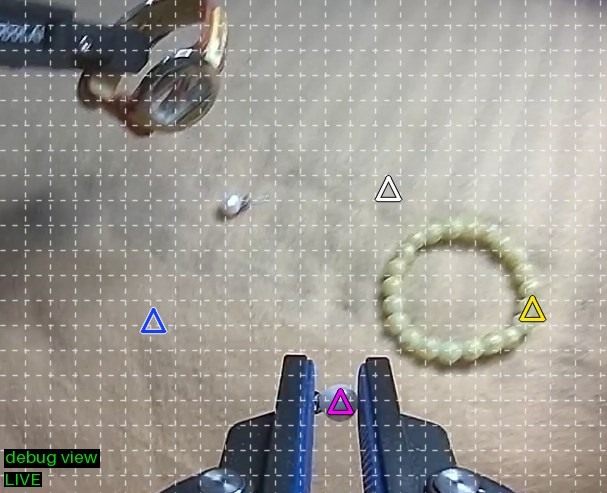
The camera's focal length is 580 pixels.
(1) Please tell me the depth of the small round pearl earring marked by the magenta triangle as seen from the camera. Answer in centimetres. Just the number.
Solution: 13.5
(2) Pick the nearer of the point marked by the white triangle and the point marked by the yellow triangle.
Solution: point marked by the yellow triangle
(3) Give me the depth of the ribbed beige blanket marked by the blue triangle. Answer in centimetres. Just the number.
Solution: 22.6
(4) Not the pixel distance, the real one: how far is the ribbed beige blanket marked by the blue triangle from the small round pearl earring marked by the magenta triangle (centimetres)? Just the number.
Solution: 11.4
